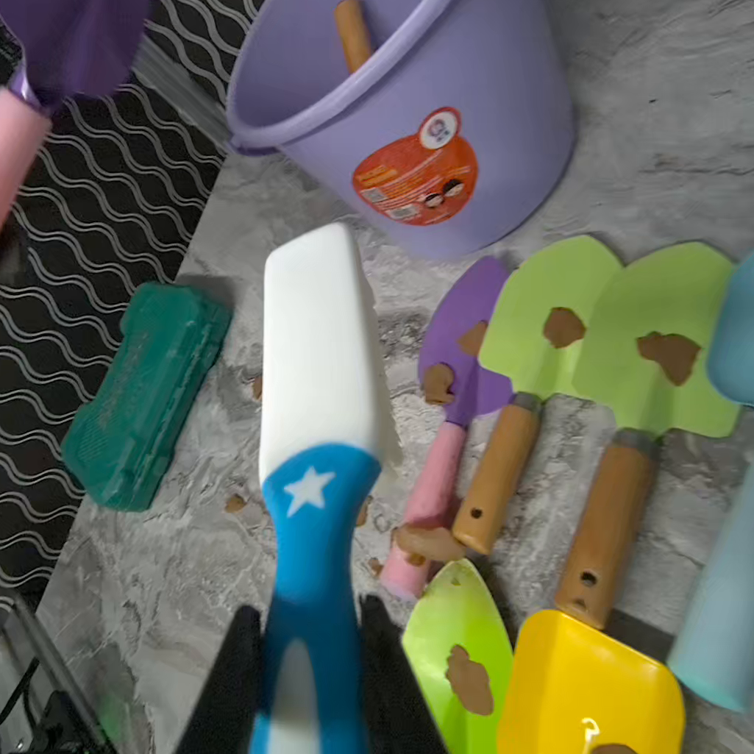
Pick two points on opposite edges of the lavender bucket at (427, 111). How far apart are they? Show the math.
Physical size ≈ 22.9 cm
Edge pixels: (229, 89), (568, 89)
Size in pixels = 568 − 229 = 339 px
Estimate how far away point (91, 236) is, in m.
0.714
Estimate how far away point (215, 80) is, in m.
0.768
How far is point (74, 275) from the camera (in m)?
0.700
